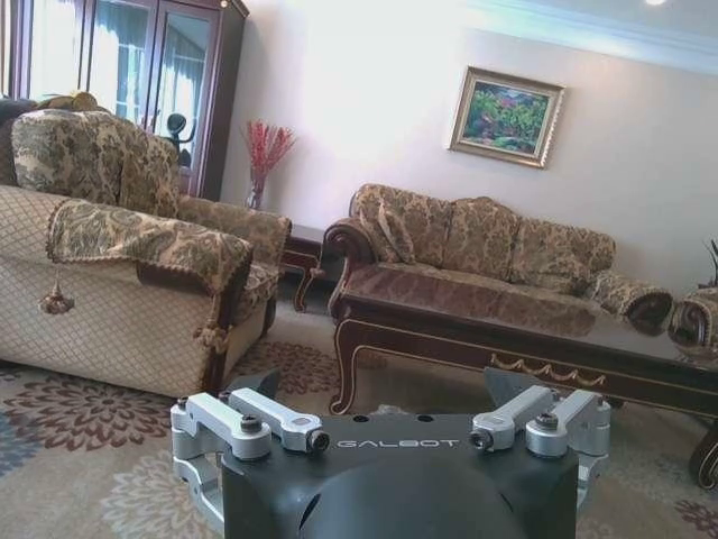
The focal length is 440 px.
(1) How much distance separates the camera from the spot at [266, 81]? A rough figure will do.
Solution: The depth of the spot at [266, 81] is 357 cm.
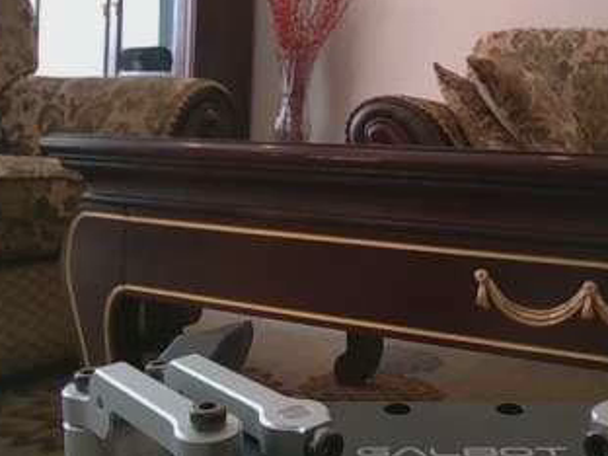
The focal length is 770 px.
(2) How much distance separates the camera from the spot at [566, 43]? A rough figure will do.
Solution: The depth of the spot at [566, 43] is 244 cm.
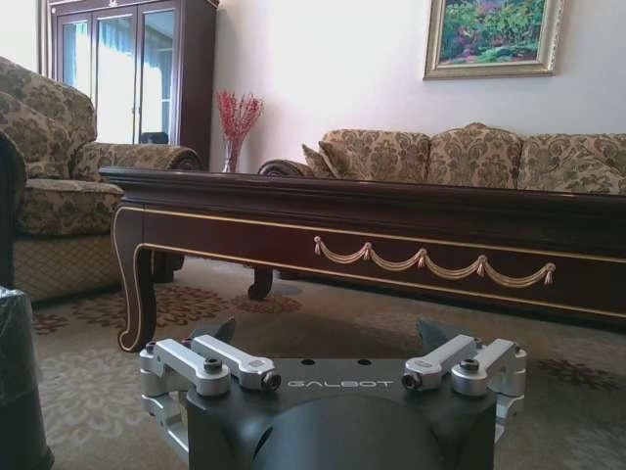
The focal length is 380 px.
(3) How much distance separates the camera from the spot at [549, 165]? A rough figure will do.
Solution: The depth of the spot at [549, 165] is 213 cm.
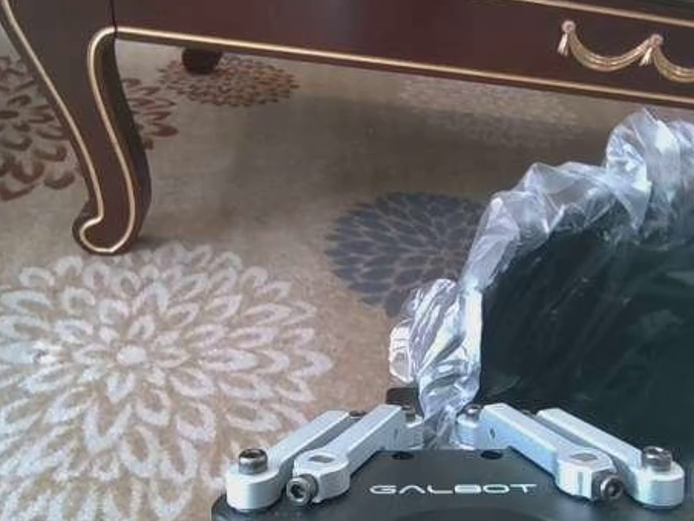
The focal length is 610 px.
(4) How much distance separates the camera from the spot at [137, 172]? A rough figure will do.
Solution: The depth of the spot at [137, 172] is 80 cm.
